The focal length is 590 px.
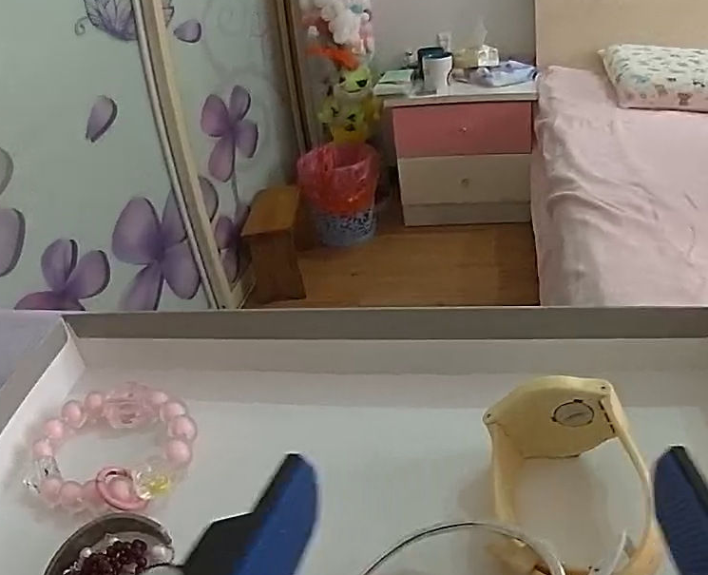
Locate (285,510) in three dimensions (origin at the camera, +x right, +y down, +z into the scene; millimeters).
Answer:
(-13, 38, 96)

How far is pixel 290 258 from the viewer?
1.678m

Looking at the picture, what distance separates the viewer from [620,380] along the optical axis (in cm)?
22.2

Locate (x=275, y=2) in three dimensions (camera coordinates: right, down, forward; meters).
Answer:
(-0.324, -1.004, 1.914)

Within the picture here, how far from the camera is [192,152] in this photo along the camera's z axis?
4.886 ft

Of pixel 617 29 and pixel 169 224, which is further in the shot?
pixel 617 29

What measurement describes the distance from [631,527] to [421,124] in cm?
171.5

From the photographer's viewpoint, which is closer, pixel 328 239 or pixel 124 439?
pixel 124 439

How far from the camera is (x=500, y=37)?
1.870 meters

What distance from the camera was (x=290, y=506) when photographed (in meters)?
0.098

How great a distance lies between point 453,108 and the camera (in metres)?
1.718

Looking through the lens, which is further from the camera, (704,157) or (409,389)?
(704,157)

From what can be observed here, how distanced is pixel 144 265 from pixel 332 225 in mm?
692

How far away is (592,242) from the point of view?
0.911 meters

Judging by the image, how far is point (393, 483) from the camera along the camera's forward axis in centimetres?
20.6

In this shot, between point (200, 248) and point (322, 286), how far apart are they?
38.9cm

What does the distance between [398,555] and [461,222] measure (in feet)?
5.896

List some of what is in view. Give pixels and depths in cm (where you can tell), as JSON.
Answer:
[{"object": "wardrobe", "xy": [11, 26]}, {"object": "white tray", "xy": [392, 325], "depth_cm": 24.8}, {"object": "pink bead bracelet", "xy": [54, 446]}, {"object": "yellow watch", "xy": [562, 419], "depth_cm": 18.4}]
